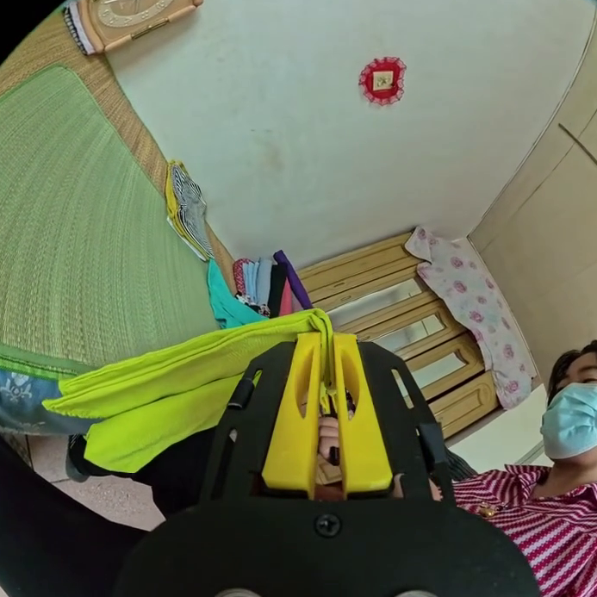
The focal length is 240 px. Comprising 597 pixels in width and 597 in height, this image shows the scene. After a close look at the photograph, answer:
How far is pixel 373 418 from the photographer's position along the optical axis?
7.1 cm

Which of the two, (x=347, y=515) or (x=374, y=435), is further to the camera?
(x=374, y=435)

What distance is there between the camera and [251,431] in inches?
2.76

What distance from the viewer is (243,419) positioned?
7.4 centimetres

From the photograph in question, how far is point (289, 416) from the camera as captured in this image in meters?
0.075

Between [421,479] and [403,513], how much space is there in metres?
0.015

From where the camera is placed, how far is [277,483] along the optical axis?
5.4 centimetres

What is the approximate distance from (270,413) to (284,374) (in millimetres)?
21

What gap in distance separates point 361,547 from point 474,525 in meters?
0.029

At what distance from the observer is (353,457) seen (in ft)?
0.194

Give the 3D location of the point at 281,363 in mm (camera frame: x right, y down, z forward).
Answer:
(-8, 27, 101)

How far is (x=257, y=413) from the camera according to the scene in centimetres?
7.7

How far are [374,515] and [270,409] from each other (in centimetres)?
4.9

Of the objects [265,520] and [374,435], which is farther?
[374,435]

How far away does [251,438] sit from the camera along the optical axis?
0.068 m

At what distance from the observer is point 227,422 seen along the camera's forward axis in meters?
0.074

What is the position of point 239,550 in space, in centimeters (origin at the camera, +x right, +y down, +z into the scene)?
(-1.6, 5.4, 3.3)

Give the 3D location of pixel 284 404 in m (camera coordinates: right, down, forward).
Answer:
(-0.006, 0.037, 0.080)

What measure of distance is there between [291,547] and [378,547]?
2.0cm

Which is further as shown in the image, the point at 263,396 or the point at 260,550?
the point at 263,396

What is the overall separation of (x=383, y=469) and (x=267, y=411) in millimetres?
43
